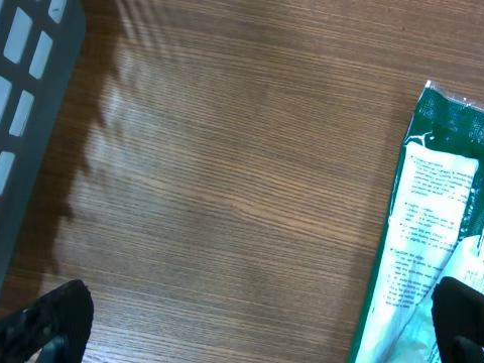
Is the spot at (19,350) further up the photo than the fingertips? no
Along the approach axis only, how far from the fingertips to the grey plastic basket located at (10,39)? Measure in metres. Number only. 0.109
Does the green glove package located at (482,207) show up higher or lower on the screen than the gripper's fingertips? higher
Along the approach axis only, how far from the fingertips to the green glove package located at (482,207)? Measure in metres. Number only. 0.129
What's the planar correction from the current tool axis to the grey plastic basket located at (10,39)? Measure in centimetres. 12.8 to the left and 6.5 up
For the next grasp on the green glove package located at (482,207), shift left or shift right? right
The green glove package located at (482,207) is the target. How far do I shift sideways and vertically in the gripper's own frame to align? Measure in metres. 0.156 to the right and 0.045 down
